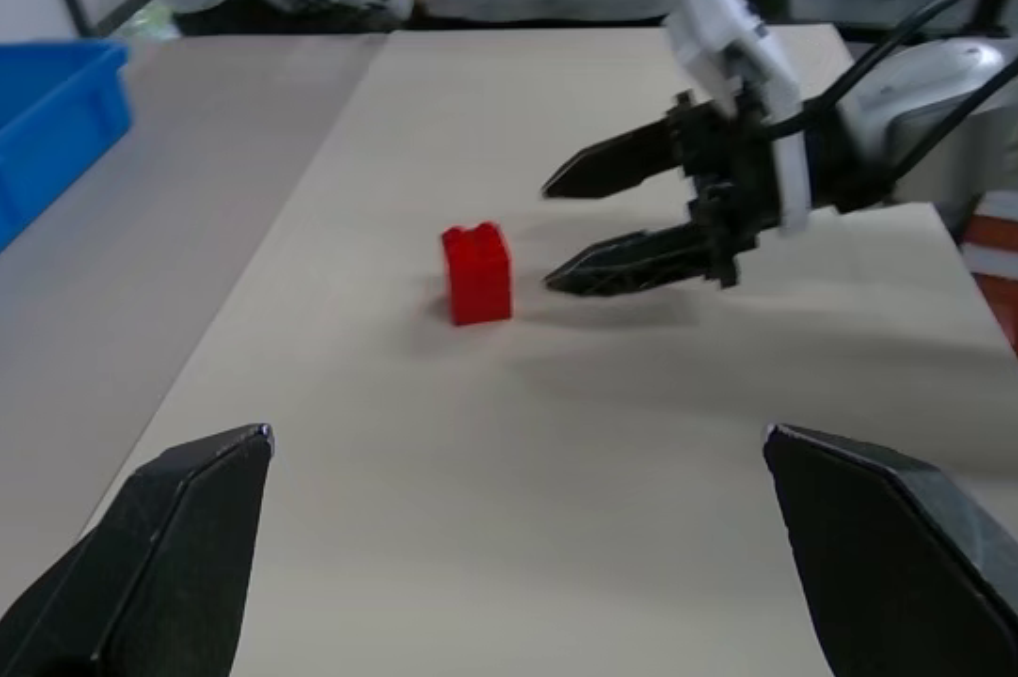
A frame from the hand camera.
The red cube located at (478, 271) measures 30mm across.
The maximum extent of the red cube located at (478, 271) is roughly 47mm.
